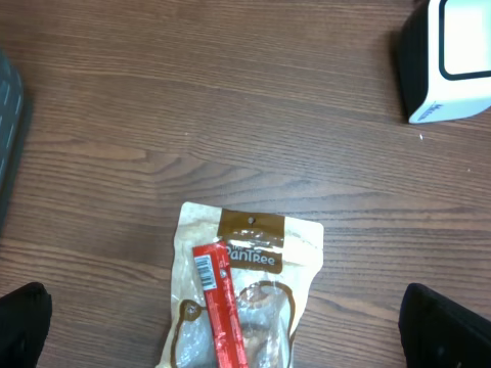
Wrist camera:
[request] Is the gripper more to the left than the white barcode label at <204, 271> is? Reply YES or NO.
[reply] NO
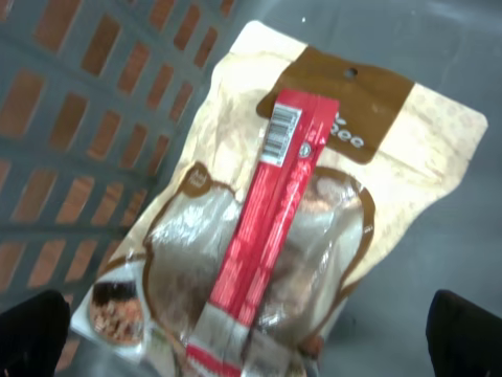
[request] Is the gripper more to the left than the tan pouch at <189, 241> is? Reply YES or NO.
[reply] NO
